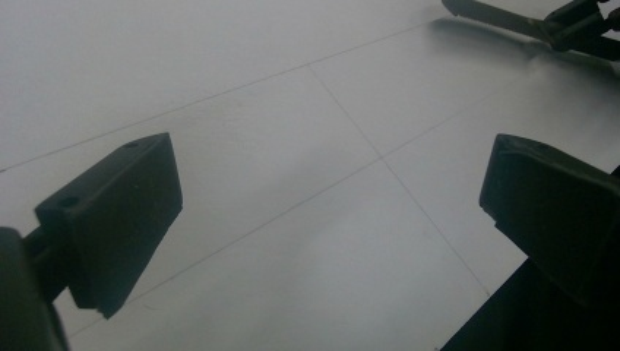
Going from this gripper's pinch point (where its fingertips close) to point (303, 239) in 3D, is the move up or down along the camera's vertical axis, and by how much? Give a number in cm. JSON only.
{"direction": "down", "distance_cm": 4.1}

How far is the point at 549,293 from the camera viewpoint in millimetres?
198

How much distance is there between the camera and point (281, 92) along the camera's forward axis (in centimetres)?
22.5

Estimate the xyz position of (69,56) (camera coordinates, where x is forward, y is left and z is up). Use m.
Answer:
(0.200, 0.153, 0.076)

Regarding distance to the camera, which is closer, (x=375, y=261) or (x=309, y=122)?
(x=375, y=261)

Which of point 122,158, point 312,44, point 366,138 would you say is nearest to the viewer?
point 122,158

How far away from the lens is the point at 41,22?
20.6 cm

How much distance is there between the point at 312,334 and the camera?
159mm

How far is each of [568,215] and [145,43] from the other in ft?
0.813

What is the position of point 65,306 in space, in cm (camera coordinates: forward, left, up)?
(14.0, 10.9, -5.8)

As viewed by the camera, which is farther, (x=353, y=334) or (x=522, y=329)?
(x=522, y=329)

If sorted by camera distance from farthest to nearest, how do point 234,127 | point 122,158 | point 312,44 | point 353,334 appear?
point 312,44, point 234,127, point 353,334, point 122,158

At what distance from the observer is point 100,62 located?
0.203 m

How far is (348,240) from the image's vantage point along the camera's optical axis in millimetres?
186

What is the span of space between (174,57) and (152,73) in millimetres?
20

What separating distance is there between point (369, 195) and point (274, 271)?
3.02 inches

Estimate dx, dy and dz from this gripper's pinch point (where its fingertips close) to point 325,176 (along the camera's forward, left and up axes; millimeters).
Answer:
(95, -5, -5)

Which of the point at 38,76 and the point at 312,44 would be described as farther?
the point at 312,44

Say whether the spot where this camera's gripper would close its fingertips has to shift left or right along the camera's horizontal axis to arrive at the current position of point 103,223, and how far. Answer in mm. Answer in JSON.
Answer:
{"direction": "left", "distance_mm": 45}

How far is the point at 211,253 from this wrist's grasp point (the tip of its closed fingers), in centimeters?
9.2

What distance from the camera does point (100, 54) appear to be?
205 millimetres

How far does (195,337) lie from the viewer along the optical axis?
14.7cm

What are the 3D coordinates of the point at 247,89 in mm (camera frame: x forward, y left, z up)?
(220, 43, 59)

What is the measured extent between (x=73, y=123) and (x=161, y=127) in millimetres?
47

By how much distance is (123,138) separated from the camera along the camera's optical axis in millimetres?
183

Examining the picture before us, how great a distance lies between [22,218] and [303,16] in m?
0.235

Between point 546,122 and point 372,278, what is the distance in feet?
0.729
